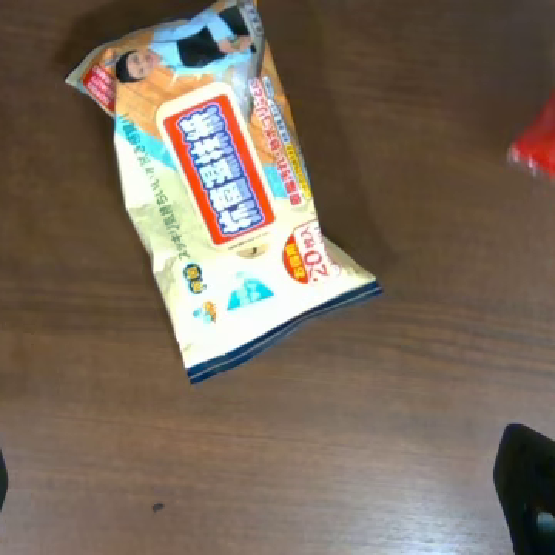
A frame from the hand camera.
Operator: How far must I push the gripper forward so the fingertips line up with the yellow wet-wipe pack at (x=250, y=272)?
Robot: About 21.8 cm.
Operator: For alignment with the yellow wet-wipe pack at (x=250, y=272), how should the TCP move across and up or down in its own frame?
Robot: Left by 0.2 cm and down by 6.5 cm.
